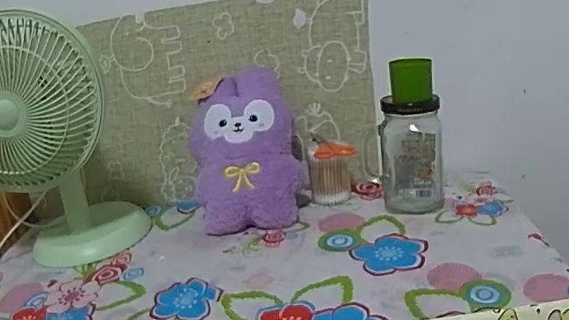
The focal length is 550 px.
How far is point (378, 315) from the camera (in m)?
0.481
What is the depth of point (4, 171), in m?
0.527
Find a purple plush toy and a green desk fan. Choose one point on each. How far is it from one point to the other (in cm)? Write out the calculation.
Purple plush toy: pixel (242, 128), depth ≈ 66.2 cm
Green desk fan: pixel (16, 80), depth ≈ 48.3 cm
Difference in the image plane ≈ 22.1 cm
Depth difference = 66.2 - 48.3 = 17.9 cm
Distance = √(difference in the image plane² + depth difference²) = √(22.1² + 17.9²) = 28.4 cm
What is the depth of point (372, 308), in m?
0.491
